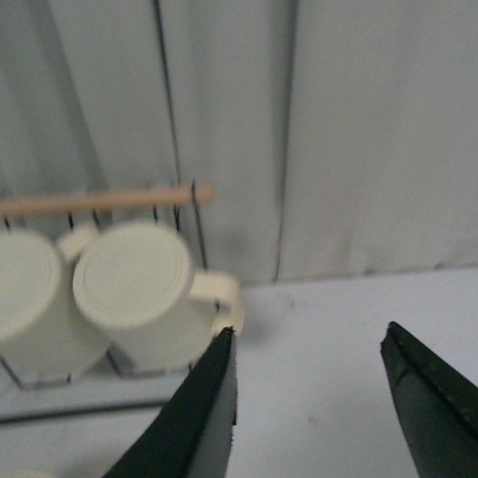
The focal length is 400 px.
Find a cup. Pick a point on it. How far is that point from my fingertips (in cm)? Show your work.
Where the fingertips would meet: at (290, 332), depth ≈ 10.0 cm
Cup: at (140, 289), depth ≈ 23.7 cm
Ahead = object depth − fingertip depth = 23.7 − 10.0 = 13.7 cm
Right of the fingertips ≈ -7.9 cm
Down from the fingertips ≈ 0.5 cm
Total distance = √(ahead² + right² + down²) = √(13.7² + (-7.9)² + 0.5²) = 15.8 cm
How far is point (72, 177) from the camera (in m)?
0.340
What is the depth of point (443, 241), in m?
0.441
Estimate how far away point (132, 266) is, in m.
0.243
